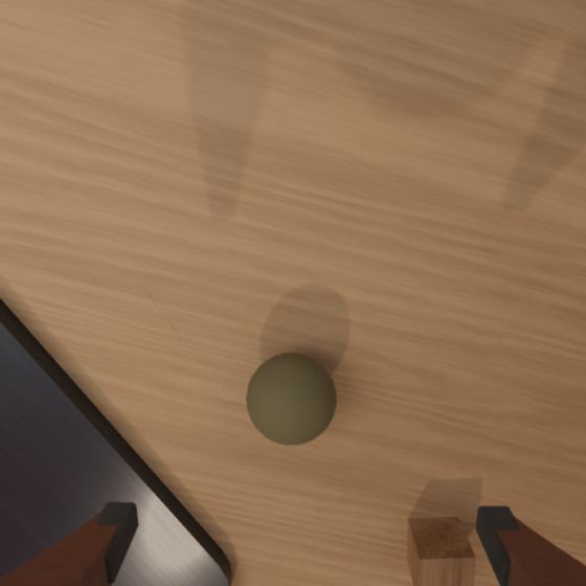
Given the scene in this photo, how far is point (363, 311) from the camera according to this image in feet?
0.733

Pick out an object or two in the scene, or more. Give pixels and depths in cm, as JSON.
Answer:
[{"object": "block", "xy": [440, 553], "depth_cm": 23.7}, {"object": "ball", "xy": [291, 399], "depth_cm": 19.6}]

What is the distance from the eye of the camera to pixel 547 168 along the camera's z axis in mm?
205

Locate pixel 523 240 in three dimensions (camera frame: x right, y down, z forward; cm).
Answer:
(9.6, -2.2, 21.4)

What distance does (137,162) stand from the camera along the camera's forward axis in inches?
8.01

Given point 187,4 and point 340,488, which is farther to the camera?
point 340,488

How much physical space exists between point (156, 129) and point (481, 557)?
26.0 cm

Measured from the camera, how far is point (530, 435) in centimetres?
24.3

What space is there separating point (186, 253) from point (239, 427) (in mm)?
86

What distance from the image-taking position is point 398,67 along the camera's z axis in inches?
7.59

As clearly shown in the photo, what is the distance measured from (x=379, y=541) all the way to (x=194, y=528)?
94 millimetres

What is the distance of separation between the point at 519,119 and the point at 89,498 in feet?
0.841

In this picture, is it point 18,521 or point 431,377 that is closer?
point 431,377

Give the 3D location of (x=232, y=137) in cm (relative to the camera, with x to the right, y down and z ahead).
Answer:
(-2.4, -6.1, 20.1)

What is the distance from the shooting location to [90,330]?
226 millimetres

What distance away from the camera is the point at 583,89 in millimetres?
195

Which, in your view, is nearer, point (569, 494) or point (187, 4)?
point (187, 4)

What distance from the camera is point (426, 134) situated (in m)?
0.200
